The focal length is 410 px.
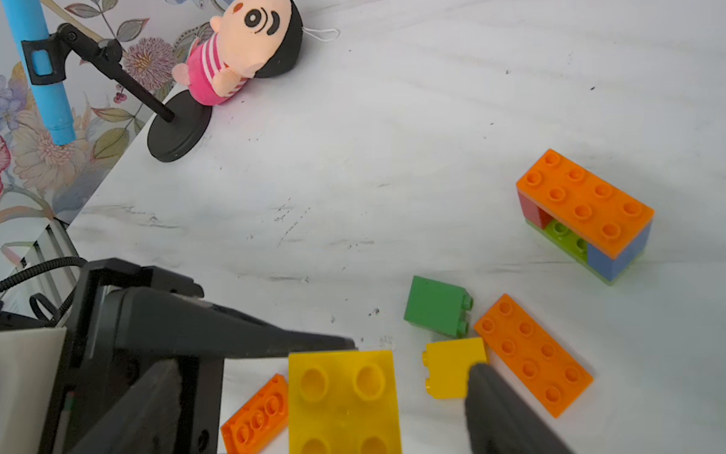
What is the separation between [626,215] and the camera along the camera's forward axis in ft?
0.775

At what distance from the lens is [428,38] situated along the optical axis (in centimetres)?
42.2

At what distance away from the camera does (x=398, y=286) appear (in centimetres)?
34.1

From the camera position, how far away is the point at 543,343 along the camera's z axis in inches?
10.85

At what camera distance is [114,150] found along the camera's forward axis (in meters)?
0.651

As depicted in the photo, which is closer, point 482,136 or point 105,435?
point 105,435

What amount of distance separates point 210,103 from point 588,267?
1.476 ft

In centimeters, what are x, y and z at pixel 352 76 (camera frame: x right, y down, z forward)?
(-1.4, -16.2, 44.8)

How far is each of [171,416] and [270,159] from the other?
14.91 inches

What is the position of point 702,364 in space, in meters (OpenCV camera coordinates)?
(0.182, 0.067, 0.256)

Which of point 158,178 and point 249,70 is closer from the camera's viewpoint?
point 249,70

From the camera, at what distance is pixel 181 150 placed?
518 mm

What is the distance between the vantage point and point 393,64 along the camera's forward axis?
42.8cm

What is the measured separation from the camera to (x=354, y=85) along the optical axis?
0.442m

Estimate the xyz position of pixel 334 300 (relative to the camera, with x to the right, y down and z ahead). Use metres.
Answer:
(-0.026, 0.056, 0.359)

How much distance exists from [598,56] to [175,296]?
1.186 feet

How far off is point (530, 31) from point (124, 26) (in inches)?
23.24

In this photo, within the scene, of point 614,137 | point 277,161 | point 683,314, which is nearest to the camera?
point 683,314

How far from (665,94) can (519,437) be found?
0.322 meters

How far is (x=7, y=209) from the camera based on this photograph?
0.573 meters

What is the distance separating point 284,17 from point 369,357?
42.3 centimetres

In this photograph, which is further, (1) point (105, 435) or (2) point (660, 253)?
(2) point (660, 253)

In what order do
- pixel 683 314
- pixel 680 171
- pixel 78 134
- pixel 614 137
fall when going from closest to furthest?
pixel 683 314 → pixel 680 171 → pixel 614 137 → pixel 78 134
